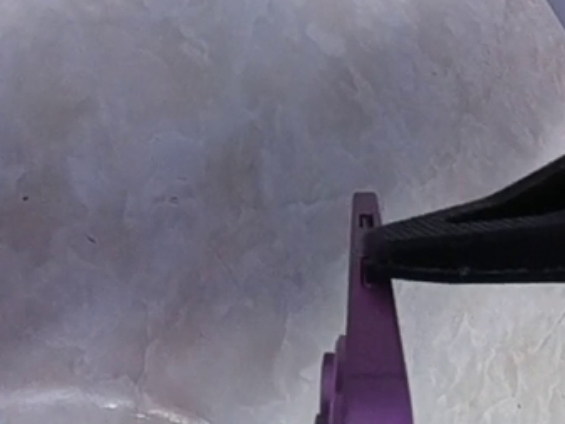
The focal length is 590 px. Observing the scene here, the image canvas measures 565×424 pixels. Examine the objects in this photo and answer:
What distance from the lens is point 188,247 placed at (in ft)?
0.72

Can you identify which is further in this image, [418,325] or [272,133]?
[418,325]

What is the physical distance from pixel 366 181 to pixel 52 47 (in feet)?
0.51

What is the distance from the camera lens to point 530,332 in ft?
1.09

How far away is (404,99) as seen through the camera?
32.0cm

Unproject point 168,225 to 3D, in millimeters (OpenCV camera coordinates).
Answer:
(-42, 5, 218)

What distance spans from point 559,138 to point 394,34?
18.3cm

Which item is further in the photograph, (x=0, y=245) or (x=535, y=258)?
(x=0, y=245)

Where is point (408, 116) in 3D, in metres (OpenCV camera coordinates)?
(0.069, -0.052, 0.317)

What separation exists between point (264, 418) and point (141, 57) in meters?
0.15

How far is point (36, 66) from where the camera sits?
0.659 feet

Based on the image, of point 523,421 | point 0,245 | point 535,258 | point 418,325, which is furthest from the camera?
point 523,421

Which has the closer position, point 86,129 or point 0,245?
point 0,245

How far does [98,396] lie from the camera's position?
185 mm

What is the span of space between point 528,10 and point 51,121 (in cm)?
42.0

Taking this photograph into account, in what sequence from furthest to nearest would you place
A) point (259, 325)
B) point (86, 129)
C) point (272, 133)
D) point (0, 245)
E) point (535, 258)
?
point (272, 133)
point (259, 325)
point (86, 129)
point (0, 245)
point (535, 258)

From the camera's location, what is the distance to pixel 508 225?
94mm

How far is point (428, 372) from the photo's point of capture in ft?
0.90

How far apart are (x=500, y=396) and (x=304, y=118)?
18.4 centimetres

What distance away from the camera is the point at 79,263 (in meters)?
0.19

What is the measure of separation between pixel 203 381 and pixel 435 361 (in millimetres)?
125

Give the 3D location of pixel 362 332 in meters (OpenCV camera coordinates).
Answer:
(0.011, 0.017, 0.081)

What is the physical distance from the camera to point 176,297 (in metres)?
0.21
